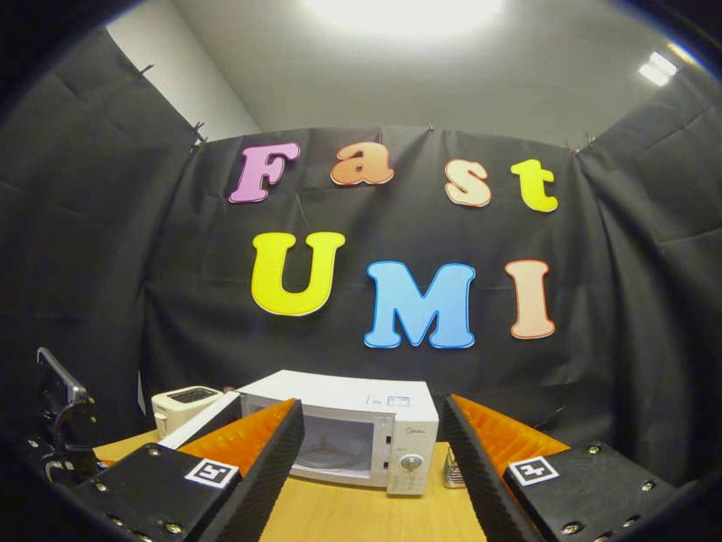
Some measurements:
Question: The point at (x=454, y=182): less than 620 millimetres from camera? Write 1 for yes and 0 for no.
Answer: 0

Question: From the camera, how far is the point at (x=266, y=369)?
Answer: about 837 millimetres

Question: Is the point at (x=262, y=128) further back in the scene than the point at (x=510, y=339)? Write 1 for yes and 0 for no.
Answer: 1

